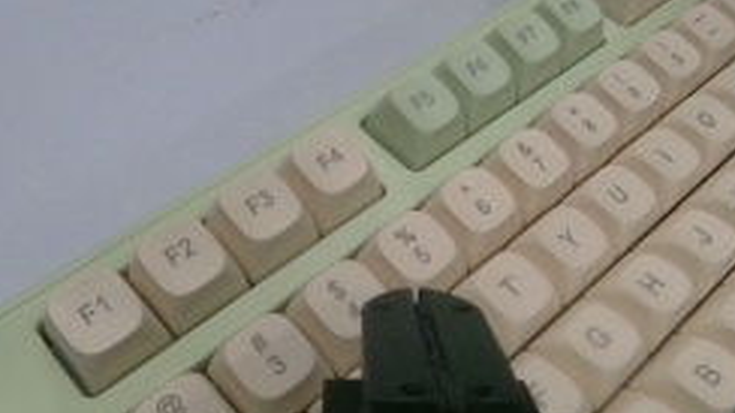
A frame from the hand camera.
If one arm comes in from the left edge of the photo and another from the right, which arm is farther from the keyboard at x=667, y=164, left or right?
left

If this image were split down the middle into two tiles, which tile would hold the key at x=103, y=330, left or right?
left

